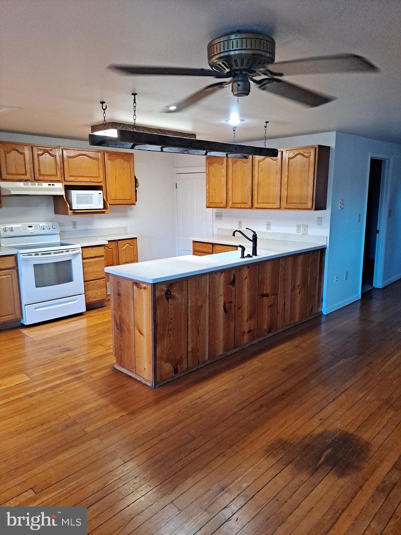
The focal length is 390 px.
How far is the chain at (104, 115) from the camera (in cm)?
316.9
